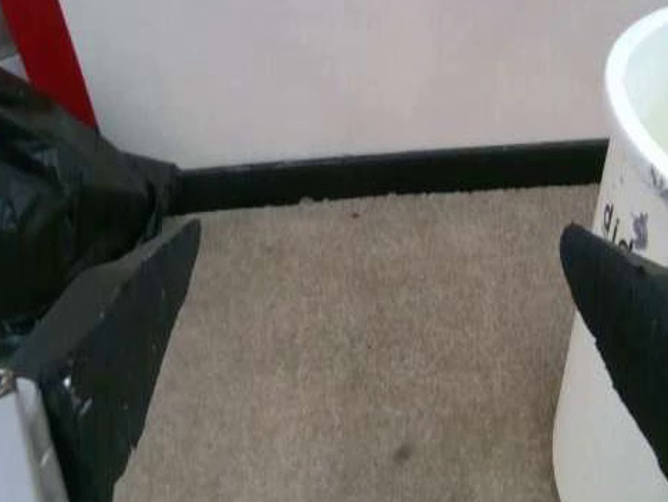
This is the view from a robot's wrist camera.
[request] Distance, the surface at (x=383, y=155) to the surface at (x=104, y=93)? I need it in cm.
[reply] 36.7 centimeters
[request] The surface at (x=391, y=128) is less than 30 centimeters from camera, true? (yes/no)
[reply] no
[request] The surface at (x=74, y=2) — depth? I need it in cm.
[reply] 53.7 centimeters
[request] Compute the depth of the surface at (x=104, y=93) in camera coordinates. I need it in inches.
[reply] 23.3 inches
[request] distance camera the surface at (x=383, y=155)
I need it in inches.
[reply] 24.7 inches
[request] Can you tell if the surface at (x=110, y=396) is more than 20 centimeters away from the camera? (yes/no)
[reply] no
